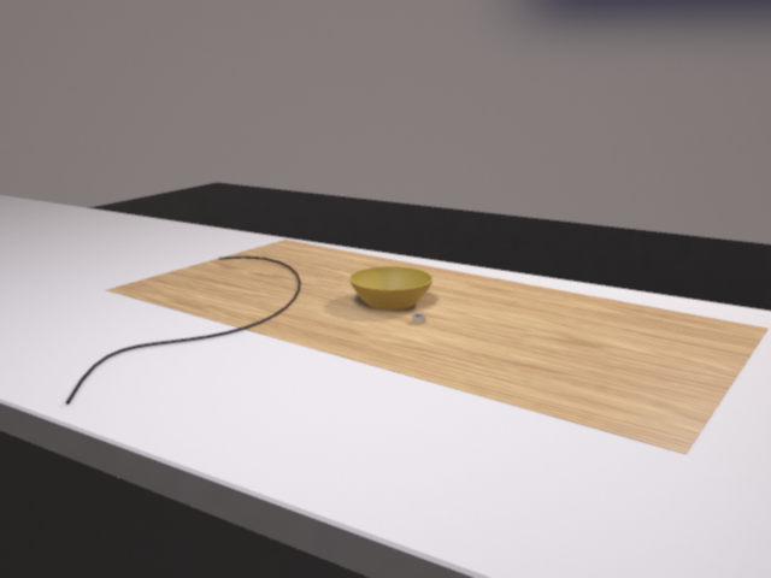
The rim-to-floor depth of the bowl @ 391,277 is 2cm.
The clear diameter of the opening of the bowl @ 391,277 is 9cm.
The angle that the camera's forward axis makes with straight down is 73°.
